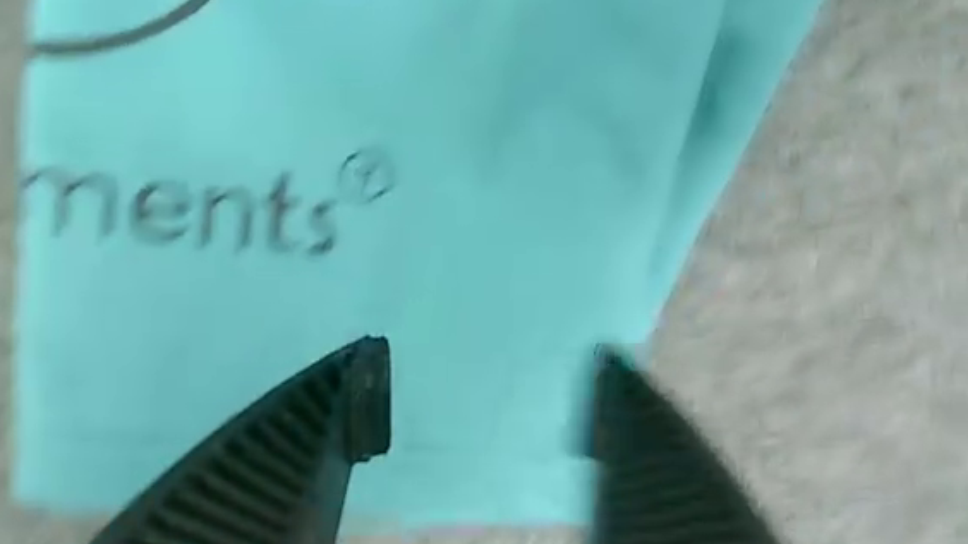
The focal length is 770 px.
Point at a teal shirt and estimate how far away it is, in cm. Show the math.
Position in the image: (359, 129)
Opposite edges: (21, 154), (724, 186)
Apparent size = sqrt((724 - 21)^2 + (186 - 154)^2) = 704 px
Real size: about 16.9 cm
Depth = focal length * real size / apparent size = 770 * 16.9 / 704 = 18.5 cm
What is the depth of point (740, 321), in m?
0.213
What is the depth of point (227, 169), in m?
0.180
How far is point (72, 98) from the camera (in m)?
0.173
